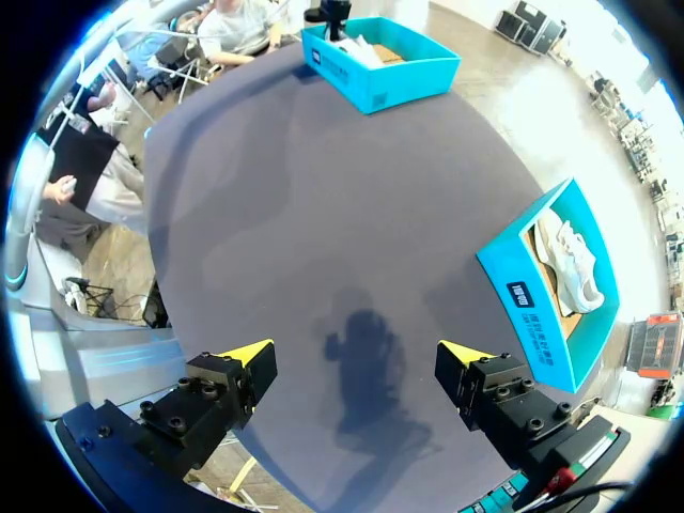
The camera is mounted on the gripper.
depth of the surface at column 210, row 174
About 43.1 cm.
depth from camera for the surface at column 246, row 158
About 43.8 cm.
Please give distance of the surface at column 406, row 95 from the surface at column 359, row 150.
About 21.9 cm.
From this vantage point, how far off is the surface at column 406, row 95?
About 44.8 cm.
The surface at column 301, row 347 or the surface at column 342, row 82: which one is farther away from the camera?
The surface at column 342, row 82.
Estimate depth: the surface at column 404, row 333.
About 38.2 cm.
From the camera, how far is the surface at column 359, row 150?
About 44.4 cm.
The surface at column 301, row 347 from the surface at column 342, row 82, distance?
About 61.2 cm.
